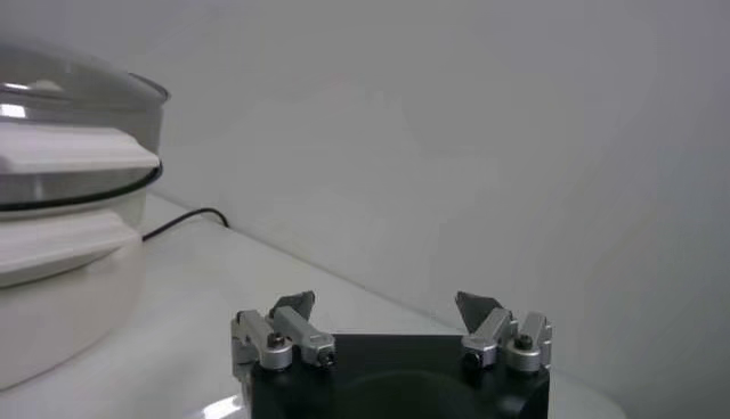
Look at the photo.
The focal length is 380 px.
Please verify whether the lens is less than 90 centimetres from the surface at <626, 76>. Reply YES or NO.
YES
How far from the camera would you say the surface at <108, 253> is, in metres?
0.301
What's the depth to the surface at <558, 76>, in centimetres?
44.0
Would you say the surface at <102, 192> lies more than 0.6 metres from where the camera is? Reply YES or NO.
NO
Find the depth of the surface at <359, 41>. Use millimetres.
517
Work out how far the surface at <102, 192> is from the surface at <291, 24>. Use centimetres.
38.9
